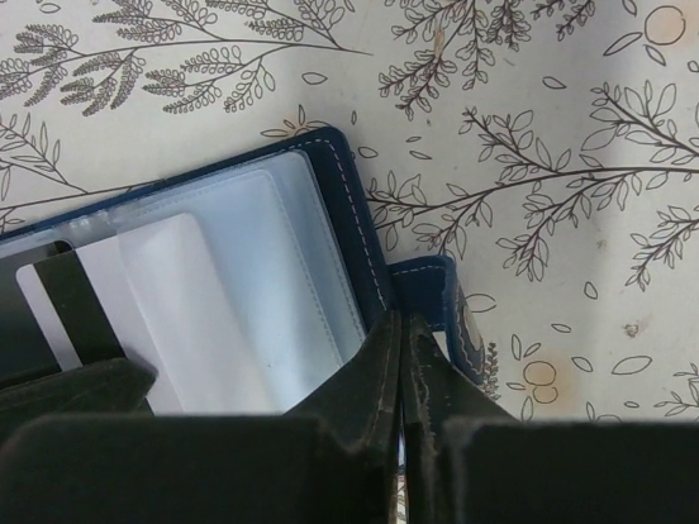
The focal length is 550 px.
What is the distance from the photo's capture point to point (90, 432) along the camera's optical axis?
3.5 cm

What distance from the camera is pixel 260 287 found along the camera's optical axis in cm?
15.6

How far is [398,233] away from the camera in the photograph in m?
0.150

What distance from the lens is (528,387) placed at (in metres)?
0.151

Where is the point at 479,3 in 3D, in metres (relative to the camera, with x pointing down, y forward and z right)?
(-0.063, 0.130, 0.032)

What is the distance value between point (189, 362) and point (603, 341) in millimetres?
118

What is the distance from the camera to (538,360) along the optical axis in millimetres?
148

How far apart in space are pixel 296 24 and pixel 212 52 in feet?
0.082

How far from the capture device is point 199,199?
0.156 meters

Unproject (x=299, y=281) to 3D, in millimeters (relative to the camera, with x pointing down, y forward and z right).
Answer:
(5, 153, -13)

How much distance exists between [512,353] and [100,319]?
0.119m

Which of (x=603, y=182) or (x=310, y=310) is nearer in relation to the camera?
(x=603, y=182)

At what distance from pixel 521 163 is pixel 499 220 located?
16 millimetres

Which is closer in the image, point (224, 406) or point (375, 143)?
point (375, 143)

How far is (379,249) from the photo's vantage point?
0.149m

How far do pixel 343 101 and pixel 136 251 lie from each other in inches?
2.86

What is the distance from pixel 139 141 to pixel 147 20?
33 millimetres

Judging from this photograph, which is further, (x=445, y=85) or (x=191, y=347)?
(x=191, y=347)

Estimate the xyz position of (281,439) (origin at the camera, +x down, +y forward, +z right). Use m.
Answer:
(0.011, 0.033, -0.004)

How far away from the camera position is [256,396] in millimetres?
166

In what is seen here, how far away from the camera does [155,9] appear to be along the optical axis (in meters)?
0.151
